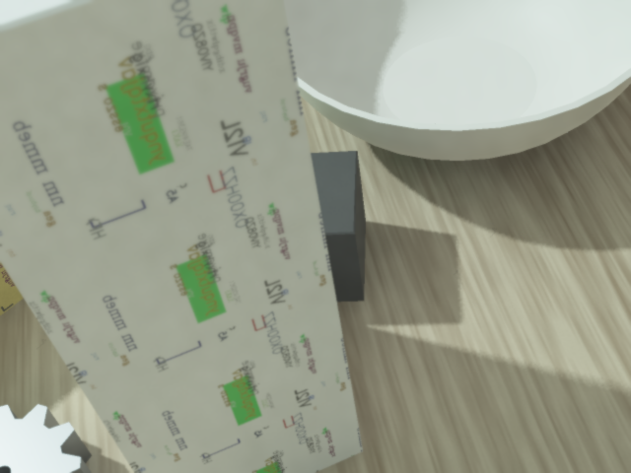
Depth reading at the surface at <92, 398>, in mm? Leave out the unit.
225

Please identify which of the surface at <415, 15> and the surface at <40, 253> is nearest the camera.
surface at <40, 253>

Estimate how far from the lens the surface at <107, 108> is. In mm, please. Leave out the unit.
166

